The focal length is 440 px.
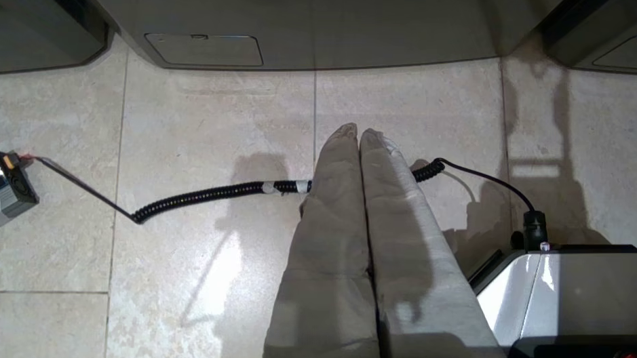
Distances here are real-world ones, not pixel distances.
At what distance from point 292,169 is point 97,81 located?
0.372m

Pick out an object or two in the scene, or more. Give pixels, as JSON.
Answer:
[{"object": "coiled black cable", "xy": [209, 195]}]

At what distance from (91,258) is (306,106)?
0.437 metres

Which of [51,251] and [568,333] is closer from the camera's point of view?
[568,333]

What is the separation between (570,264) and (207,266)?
52.1 centimetres

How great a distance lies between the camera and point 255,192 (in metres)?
0.740

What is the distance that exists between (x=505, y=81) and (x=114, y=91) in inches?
26.94

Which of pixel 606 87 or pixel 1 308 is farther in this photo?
pixel 606 87

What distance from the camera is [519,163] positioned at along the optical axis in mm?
764

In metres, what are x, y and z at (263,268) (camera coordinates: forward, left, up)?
(0.731, 0.090, -0.146)

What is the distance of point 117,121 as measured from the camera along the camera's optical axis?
76.1 cm

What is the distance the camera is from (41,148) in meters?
0.752

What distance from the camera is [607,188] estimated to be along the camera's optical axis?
75.9 centimetres

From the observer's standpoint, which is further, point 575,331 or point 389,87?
point 389,87

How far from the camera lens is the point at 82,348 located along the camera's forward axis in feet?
2.325

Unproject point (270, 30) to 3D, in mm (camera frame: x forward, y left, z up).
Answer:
(614, 67, 206)

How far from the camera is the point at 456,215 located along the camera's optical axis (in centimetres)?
74.9

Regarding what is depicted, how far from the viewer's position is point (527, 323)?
51.2 centimetres
